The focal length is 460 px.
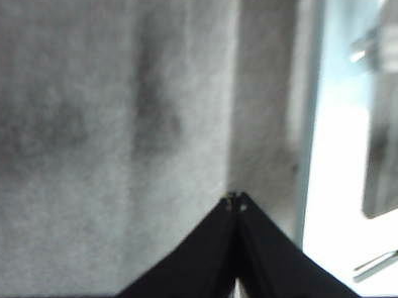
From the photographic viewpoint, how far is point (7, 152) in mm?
130

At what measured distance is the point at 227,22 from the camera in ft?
0.530

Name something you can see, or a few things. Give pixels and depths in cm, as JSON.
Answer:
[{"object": "table", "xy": [57, 75], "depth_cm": 13.3}]

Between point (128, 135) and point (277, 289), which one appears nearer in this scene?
point (277, 289)

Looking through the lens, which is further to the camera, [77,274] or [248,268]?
[77,274]

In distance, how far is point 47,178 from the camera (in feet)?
0.454

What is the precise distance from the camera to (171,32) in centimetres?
15.1

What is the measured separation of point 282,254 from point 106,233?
0.076 meters

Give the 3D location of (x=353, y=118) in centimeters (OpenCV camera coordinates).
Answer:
(6.2, -1.2, 18.0)

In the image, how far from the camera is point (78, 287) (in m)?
0.153

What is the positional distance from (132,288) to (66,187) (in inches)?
2.54

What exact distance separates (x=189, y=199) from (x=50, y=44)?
73 millimetres

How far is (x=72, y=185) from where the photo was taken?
143 millimetres

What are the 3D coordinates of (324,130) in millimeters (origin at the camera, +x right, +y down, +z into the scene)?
(46, -7, 166)

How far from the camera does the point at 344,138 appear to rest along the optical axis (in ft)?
0.579

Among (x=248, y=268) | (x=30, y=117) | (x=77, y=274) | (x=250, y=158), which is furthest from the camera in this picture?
(x=250, y=158)

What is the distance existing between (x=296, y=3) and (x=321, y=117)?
4.9 cm

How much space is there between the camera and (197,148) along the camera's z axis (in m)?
0.167
